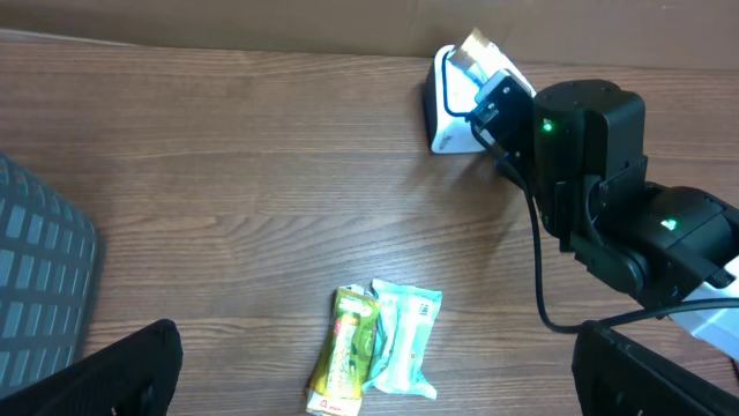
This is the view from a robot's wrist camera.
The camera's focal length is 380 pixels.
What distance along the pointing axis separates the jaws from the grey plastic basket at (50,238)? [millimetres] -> 211 mm
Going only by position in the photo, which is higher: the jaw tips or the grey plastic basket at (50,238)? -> The grey plastic basket at (50,238)
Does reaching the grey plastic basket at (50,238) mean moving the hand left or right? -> Left
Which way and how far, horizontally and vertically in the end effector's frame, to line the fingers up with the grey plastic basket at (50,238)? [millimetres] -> 284 mm left, then 95 mm down
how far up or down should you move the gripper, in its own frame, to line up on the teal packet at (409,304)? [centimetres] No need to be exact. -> 22 cm down
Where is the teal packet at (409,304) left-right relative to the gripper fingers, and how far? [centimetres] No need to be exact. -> 4 cm right
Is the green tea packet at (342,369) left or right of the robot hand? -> Left
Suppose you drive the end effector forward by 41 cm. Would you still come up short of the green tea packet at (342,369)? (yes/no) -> No
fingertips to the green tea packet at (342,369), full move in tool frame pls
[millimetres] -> 31 mm left, then 251 mm down, then 207 mm forward
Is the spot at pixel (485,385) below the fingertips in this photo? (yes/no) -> Yes
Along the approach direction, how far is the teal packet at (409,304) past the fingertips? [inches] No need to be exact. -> 11 in
